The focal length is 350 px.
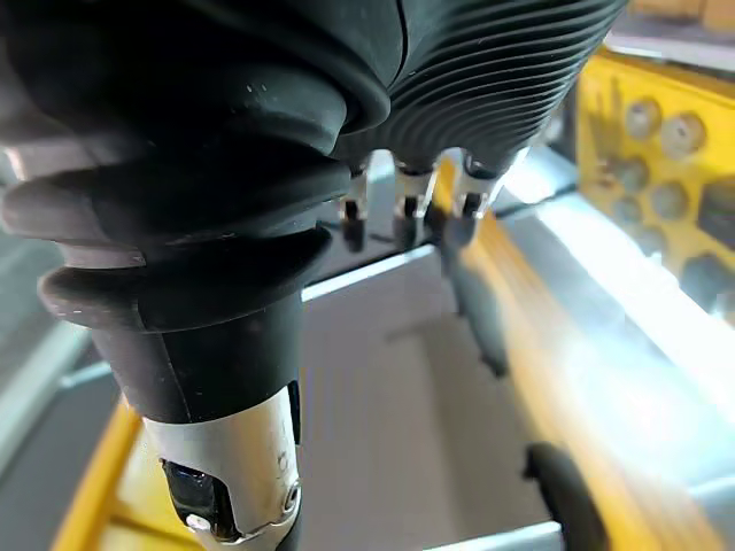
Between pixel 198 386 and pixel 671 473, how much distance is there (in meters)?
0.518

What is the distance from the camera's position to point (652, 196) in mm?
807

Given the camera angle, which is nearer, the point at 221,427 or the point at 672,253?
the point at 221,427

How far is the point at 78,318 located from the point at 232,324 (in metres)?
0.024

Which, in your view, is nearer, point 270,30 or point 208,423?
point 270,30

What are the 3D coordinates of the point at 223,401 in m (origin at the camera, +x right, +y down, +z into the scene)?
(-0.028, 0.023, 0.071)

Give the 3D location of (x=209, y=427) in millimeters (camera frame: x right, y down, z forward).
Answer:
(-32, 29, 73)

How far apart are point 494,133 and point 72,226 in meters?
0.106

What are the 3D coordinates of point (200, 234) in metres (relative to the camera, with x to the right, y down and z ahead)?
(-0.024, -0.008, 0.052)

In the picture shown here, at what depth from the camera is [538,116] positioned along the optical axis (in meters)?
0.095

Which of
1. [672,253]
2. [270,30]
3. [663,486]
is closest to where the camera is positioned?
[270,30]

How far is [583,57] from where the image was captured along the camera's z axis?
77mm

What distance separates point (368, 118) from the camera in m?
0.069

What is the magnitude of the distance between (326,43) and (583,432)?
46.5 centimetres

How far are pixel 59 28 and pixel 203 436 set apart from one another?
0.231ft

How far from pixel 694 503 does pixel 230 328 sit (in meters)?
0.528

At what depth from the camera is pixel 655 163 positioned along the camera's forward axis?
771 millimetres

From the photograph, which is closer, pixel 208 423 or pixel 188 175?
pixel 188 175

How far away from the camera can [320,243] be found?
69 millimetres

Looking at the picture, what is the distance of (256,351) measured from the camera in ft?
0.227

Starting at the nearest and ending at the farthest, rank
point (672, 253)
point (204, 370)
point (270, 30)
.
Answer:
1. point (270, 30)
2. point (204, 370)
3. point (672, 253)

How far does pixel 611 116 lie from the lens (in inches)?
33.70

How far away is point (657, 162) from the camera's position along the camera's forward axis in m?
0.763
